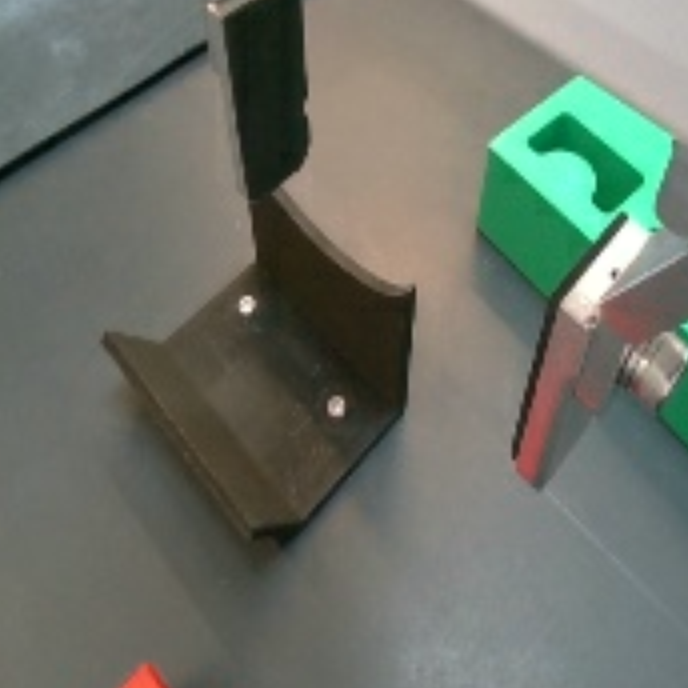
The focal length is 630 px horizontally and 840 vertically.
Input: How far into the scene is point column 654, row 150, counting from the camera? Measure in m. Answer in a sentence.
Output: Point column 654, row 150 appears at a camera distance of 0.367 m.
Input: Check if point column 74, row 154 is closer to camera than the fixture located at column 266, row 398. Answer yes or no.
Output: No.
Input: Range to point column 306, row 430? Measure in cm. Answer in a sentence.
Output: The camera is separated from point column 306, row 430 by 32.8 cm.
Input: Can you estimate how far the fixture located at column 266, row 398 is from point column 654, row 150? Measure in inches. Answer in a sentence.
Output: Going straight from point column 654, row 150 to the fixture located at column 266, row 398 covers 9.9 in.
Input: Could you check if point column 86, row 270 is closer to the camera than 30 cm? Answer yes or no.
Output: No.
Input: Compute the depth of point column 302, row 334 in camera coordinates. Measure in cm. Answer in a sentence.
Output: The distance from the camera to point column 302, row 334 is 35.9 cm.
